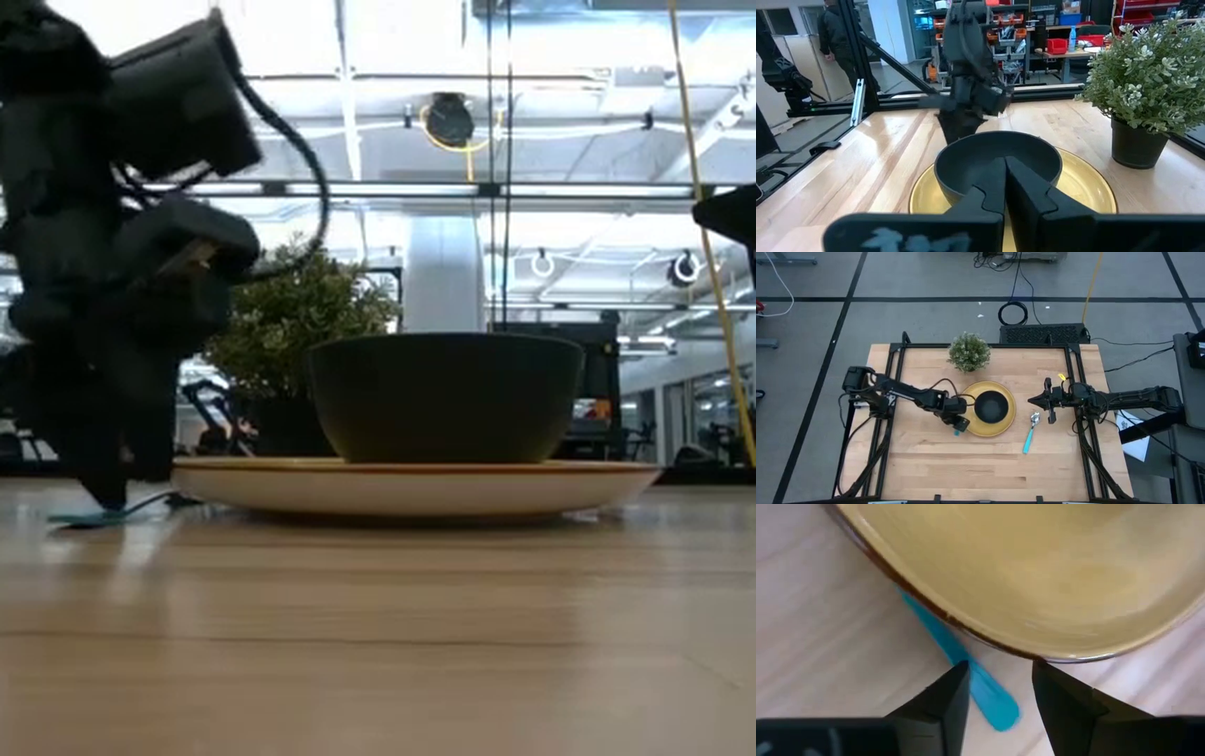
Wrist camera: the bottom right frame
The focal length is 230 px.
1. vertical offset, wrist-cam image, gripper line to the light-blue handle at (984, 689)
down 12 millimetres
2. Estimate how far the light-blue handle at (984, 689) sits to the left or right of the gripper tips.
left 9 millimetres
